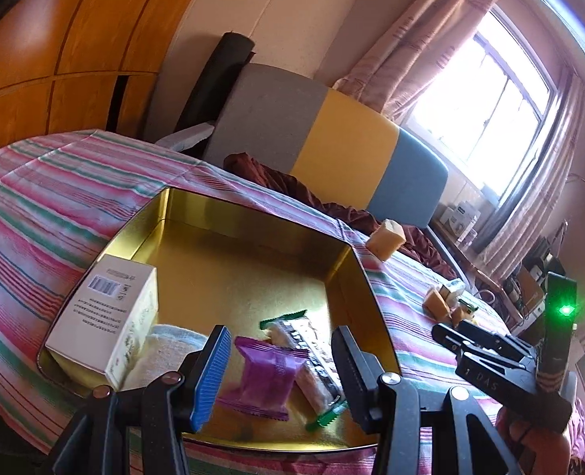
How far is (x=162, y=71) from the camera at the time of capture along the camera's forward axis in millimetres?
996

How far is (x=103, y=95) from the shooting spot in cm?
65.3

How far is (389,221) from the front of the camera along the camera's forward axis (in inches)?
19.24

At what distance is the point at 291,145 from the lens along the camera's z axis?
0.99 meters

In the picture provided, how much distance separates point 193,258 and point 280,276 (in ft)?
0.37

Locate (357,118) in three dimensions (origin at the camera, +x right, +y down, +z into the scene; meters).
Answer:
(0.289, -0.530, 0.980)

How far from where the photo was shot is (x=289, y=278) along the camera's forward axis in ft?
1.05

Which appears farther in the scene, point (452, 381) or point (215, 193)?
point (215, 193)

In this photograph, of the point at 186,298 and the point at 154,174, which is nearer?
the point at 186,298

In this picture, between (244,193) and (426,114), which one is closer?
(244,193)

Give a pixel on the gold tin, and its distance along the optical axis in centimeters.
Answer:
(349,265), 33.8 centimeters

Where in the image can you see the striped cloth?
(45, 209)

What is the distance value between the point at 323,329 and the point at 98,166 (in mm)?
477

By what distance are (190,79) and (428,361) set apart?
4.834 ft

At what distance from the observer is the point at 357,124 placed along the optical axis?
0.98 m

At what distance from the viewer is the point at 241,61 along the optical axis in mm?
924

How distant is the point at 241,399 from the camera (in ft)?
0.46

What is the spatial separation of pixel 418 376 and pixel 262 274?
0.819ft

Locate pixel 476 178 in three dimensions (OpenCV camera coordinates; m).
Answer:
(1.342, -0.474, 1.400)
